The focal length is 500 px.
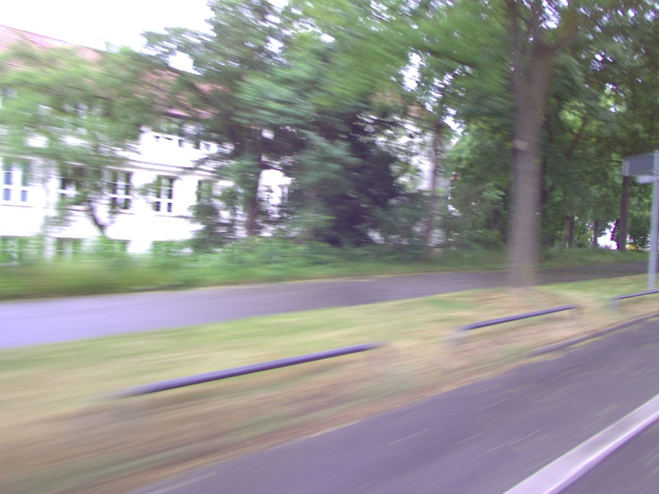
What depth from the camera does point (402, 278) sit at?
1152cm

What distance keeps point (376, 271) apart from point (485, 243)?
11.2 meters

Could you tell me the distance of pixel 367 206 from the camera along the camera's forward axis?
49.4 feet

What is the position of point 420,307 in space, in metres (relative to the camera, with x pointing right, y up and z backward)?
(1.30, -0.83, -7.25)

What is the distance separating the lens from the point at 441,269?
45.6 ft

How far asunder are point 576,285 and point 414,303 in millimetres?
5303

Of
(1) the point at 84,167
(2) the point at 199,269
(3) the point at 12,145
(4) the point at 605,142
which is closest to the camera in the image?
(2) the point at 199,269

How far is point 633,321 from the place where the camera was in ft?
25.6

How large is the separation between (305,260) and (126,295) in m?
4.56

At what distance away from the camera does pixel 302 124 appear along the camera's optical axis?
13.9 meters

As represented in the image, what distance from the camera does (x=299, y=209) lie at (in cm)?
1358

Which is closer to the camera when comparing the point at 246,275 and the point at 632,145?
the point at 246,275

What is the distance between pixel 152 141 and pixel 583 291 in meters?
27.8

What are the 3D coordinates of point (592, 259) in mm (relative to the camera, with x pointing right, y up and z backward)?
(10616, -477, -20655)

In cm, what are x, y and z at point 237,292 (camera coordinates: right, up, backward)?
(-158, -75, -855)

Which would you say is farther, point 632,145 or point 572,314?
point 632,145

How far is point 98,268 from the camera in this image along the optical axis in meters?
8.15

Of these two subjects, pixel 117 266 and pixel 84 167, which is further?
pixel 84 167

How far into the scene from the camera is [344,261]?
12.4 m

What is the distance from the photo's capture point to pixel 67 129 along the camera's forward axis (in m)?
18.8

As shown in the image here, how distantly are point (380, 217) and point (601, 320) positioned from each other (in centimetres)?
794

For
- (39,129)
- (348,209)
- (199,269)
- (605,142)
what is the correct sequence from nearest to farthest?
(199,269) → (348,209) → (39,129) → (605,142)

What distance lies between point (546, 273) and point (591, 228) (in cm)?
4862
